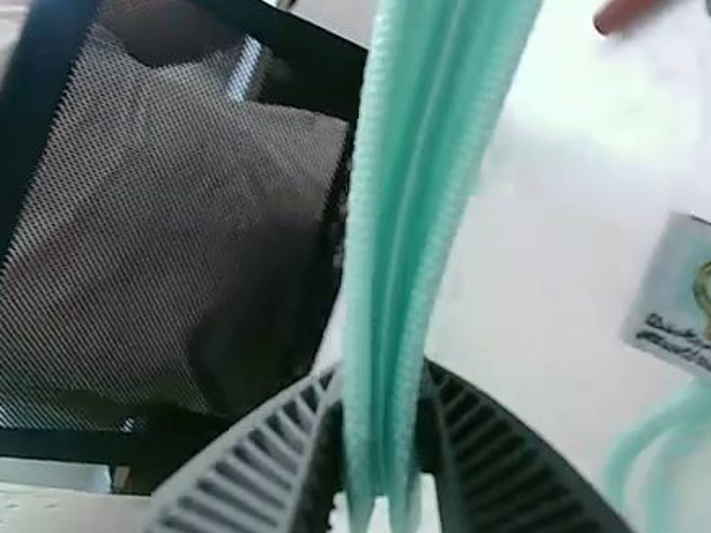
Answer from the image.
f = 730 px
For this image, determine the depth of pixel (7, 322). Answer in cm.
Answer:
about 57.1 cm
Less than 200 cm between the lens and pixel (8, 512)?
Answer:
yes
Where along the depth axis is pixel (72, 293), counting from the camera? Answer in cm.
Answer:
about 60.9 cm
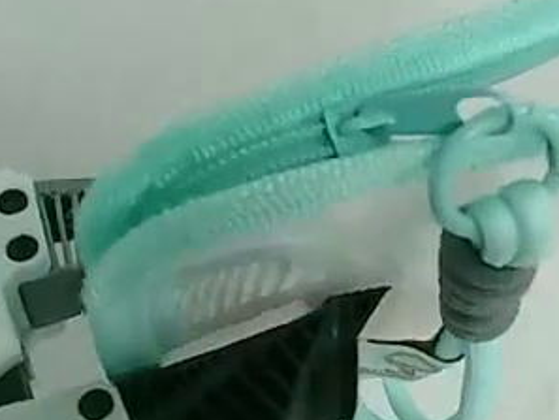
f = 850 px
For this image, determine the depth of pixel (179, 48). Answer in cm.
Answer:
about 36.4 cm
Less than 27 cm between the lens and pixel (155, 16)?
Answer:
no
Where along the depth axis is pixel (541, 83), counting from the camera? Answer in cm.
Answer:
about 35.8 cm
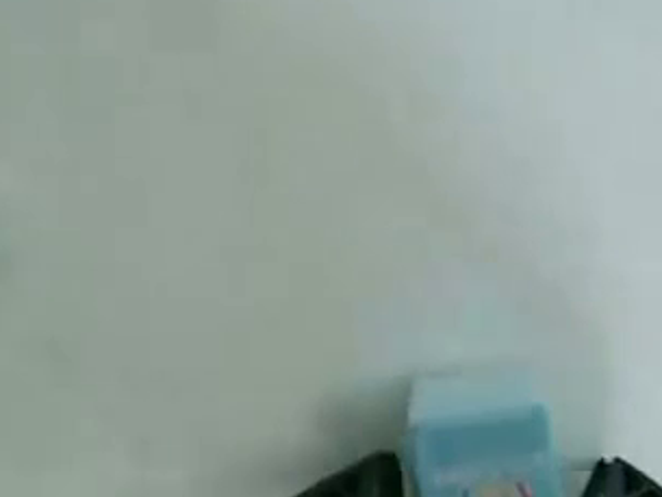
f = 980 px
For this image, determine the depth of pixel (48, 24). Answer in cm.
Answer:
about 12.4 cm
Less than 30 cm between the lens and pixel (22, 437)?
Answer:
yes
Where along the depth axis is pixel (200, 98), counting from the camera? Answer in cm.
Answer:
about 12.5 cm
